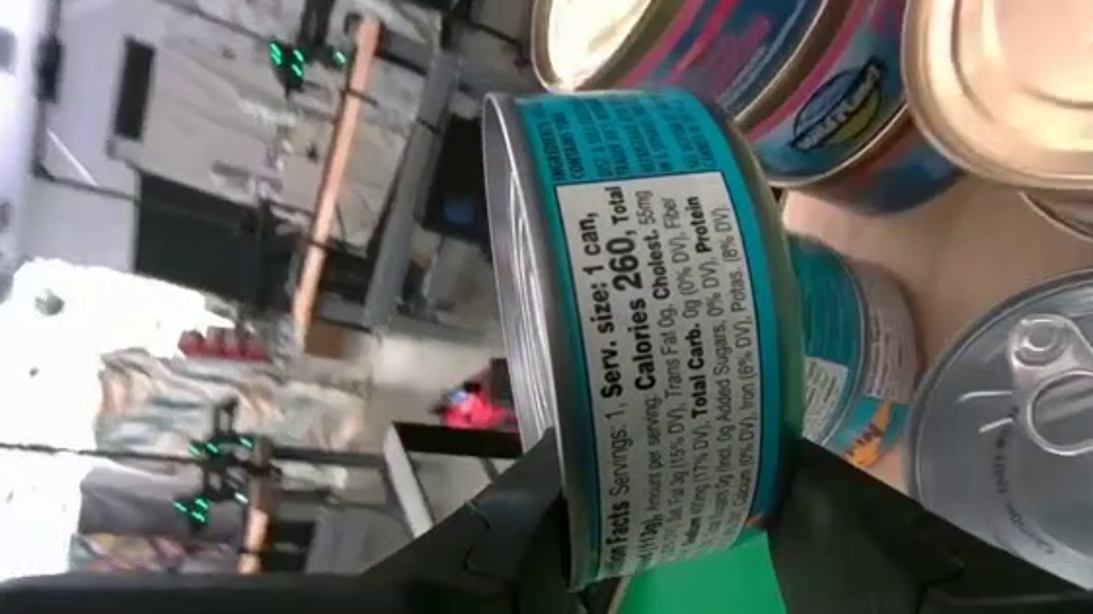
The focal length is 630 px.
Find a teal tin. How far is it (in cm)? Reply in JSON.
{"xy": [645, 275], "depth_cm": 7.7}
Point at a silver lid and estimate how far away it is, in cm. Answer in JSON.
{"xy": [1068, 435], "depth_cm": 13.5}
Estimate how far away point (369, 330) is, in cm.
296.5
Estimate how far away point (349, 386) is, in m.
3.899
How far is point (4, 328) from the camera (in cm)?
298.7
